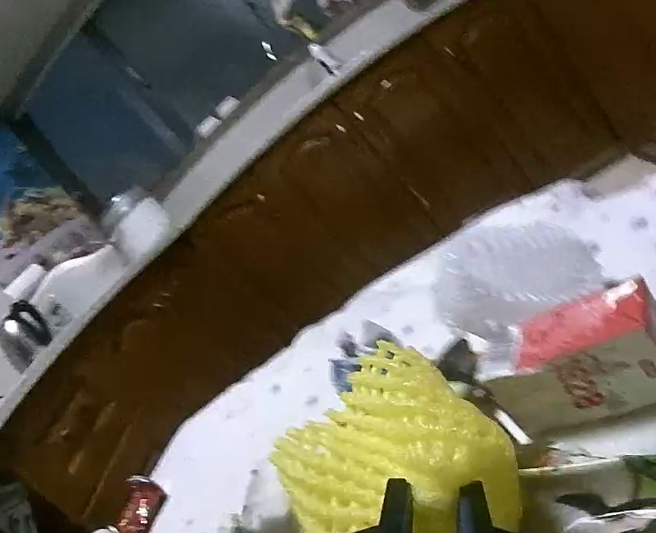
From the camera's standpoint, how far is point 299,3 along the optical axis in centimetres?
187.1

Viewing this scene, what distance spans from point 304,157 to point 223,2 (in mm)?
1162

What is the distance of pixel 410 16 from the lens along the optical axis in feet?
5.61

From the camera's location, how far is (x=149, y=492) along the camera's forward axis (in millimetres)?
529

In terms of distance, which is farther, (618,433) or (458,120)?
(458,120)

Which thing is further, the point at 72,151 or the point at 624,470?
the point at 72,151

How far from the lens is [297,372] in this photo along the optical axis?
499 millimetres

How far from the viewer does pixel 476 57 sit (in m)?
1.33

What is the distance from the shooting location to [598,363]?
158 millimetres

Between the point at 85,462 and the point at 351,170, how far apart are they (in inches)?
45.06

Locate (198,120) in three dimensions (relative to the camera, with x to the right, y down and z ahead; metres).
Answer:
(-0.667, -0.750, 2.205)

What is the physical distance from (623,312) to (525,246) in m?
0.08

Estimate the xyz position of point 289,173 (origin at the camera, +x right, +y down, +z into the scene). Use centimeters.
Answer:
(-13.5, -31.4, 155.1)

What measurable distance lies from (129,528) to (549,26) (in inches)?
63.83

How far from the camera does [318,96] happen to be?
4.758 feet

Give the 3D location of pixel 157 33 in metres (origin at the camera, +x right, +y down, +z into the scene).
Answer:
(-0.924, -1.238, 2.098)

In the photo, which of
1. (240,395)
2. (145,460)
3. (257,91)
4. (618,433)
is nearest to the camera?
(618,433)

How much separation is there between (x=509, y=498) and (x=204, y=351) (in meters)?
1.35

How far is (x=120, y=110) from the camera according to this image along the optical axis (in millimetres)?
2259

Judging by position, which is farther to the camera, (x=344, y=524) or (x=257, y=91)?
(x=257, y=91)

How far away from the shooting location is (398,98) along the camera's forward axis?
141.9 cm

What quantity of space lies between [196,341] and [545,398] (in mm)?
1301

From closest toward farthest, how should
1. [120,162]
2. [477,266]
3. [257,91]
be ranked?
1. [477,266]
2. [257,91]
3. [120,162]
